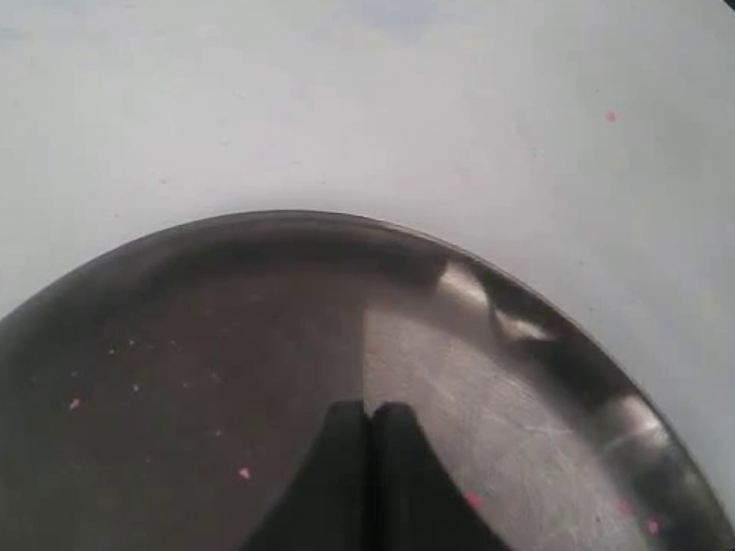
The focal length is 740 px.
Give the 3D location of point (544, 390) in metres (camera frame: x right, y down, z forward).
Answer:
(0.063, 0.041, 0.267)

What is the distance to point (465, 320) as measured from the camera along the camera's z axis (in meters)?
0.266

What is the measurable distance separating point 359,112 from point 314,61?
0.100 ft

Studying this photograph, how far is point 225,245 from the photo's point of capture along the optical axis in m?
0.227

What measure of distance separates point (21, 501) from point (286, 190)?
135 mm

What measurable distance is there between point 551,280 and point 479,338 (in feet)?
0.197

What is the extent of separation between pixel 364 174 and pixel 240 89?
2.27 inches

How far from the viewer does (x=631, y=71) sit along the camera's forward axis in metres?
0.440

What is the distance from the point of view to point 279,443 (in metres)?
0.213

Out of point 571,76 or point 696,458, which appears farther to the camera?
point 571,76

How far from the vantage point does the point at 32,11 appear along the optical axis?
26.0cm

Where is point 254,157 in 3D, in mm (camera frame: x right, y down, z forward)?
(-41, -43, 270)

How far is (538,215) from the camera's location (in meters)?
0.328

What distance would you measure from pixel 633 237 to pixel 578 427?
4.84 inches

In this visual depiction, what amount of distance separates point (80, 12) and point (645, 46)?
1.130ft

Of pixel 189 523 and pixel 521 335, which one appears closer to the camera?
pixel 189 523

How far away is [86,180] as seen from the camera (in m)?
0.233

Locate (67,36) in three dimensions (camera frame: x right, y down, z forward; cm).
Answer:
(-10.5, -8.4, 26.0)

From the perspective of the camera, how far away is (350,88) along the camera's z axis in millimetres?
317

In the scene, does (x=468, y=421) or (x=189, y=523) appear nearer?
(x=189, y=523)

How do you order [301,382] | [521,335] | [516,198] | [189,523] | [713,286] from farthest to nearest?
[713,286] > [516,198] > [521,335] > [301,382] > [189,523]

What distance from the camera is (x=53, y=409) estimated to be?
0.187m

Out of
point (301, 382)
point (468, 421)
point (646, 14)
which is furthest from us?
point (646, 14)
